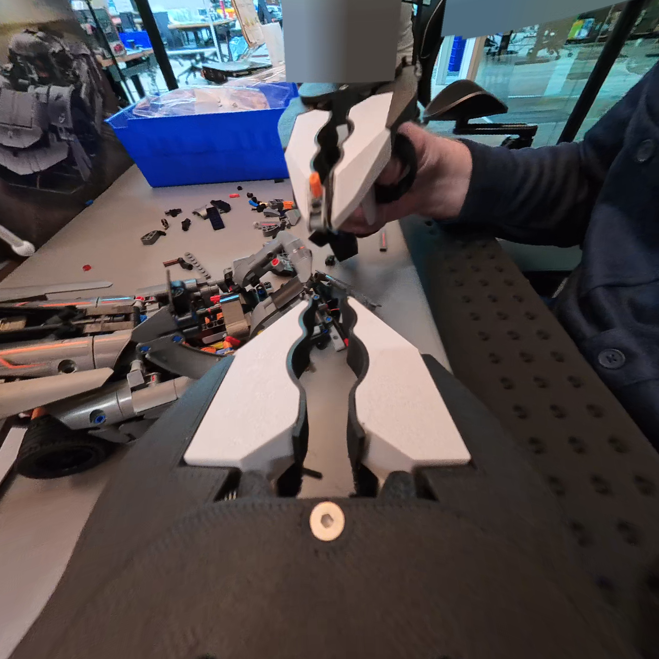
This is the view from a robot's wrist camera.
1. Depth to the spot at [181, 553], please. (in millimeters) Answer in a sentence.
The spot at [181, 553] is at a depth of 45 millimeters.
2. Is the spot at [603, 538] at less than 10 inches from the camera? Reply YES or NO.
YES
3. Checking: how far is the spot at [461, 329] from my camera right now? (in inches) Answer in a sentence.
Looking through the camera, the spot at [461, 329] is about 9.2 inches away.
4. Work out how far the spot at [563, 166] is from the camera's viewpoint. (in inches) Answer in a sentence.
From the viewpoint of this photo, the spot at [563, 166] is 11.1 inches away.
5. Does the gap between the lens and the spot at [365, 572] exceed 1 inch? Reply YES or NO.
YES
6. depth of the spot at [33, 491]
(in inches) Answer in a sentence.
In camera coordinates, the spot at [33, 491] has a depth of 7.3 inches.
